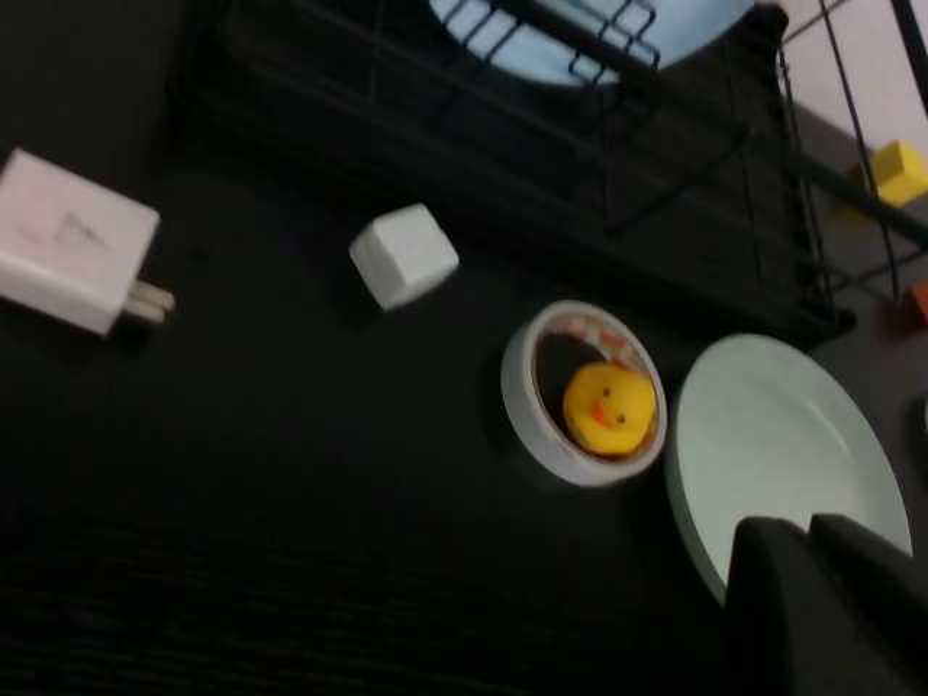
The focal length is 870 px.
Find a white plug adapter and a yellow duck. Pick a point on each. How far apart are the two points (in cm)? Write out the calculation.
White plug adapter: pixel (76, 238), depth ≈ 30.7 cm
Yellow duck: pixel (611, 402), depth ≈ 41.3 cm
Offset in the image plane ≈ 21.4 cm
Depth offset = 41.3 - 30.7 = 10.6 cm
Straight-line distance = √(offset in the image plane² + depth offset²) = √(21.4² + 10.6²) = 23.9 cm
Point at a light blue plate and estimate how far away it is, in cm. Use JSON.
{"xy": [685, 25], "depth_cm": 47.3}
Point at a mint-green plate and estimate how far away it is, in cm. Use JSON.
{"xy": [772, 441], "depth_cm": 53.5}
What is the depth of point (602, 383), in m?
0.417
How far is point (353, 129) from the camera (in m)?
0.416
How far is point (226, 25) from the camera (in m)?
0.373
